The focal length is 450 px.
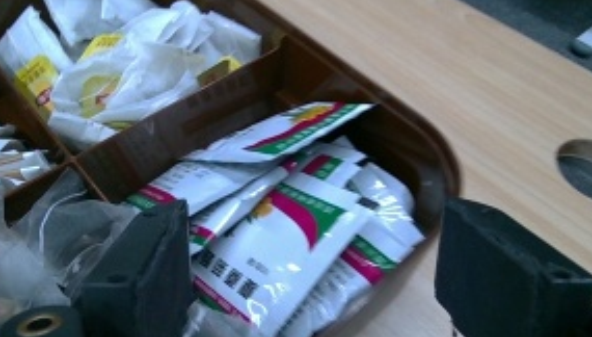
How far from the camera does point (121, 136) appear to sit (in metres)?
0.20

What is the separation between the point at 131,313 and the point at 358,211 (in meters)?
0.13

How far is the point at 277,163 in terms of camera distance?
204mm

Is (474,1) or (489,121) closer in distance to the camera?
(489,121)

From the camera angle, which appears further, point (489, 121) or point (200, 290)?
point (489, 121)

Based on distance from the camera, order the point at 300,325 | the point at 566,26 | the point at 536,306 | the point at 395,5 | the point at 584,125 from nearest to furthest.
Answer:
the point at 536,306
the point at 300,325
the point at 584,125
the point at 395,5
the point at 566,26

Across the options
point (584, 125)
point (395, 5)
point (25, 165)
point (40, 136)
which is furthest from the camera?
point (395, 5)

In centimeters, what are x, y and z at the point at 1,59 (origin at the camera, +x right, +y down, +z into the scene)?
(-16.6, -6.1, 24.9)

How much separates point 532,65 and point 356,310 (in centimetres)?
26.8

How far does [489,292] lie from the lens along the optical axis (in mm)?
81

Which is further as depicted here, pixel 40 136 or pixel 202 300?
pixel 40 136

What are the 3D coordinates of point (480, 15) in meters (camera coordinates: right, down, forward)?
(0.146, -0.120, 0.371)

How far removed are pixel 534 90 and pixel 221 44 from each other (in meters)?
0.22

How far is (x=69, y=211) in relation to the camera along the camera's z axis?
0.17 meters

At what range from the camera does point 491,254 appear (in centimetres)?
8.1

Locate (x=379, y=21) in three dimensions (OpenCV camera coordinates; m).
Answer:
(0.063, -0.112, 0.357)

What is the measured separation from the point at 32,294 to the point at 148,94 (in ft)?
0.38

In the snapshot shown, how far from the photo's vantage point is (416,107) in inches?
11.92

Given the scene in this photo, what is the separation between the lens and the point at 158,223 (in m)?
0.09

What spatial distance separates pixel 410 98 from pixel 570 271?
248mm

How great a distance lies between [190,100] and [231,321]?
4.38 inches

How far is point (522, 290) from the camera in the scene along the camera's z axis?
0.07 meters

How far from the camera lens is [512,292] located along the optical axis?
2.95 inches
